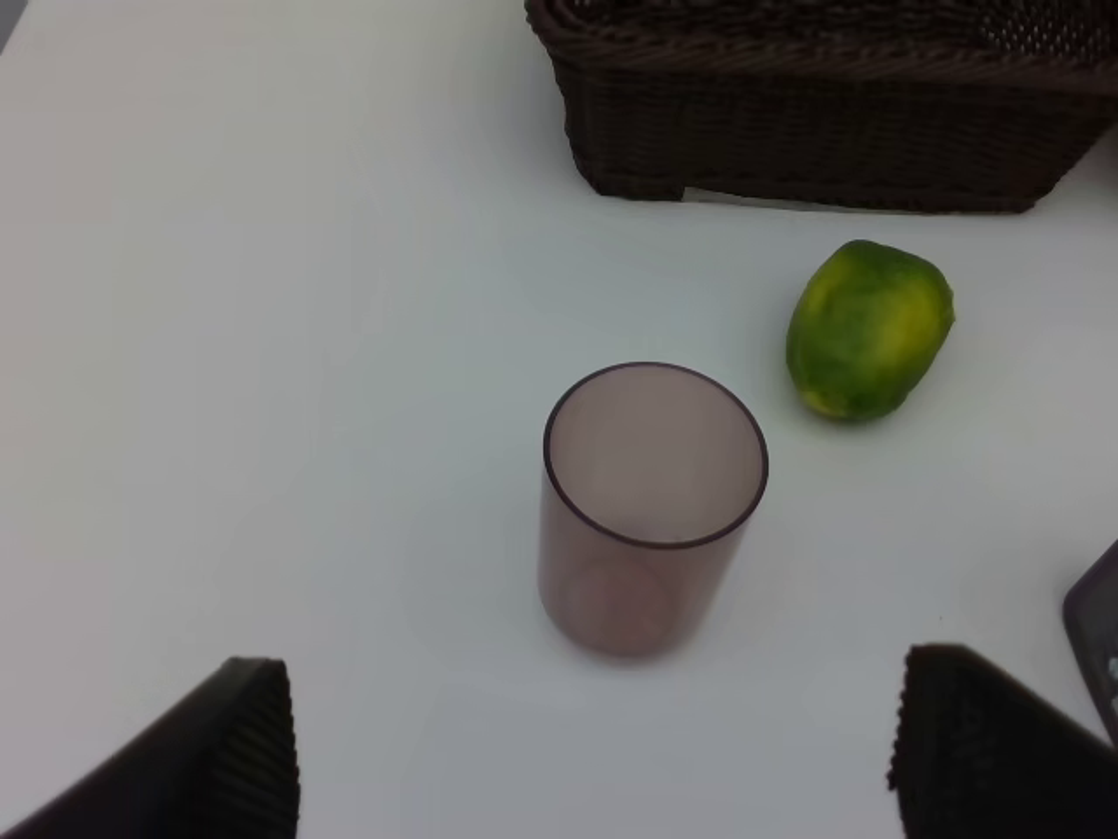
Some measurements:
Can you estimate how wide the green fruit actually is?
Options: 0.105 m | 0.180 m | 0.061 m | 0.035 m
0.061 m
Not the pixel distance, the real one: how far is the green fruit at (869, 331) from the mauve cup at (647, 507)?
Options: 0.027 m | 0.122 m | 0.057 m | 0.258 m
0.122 m
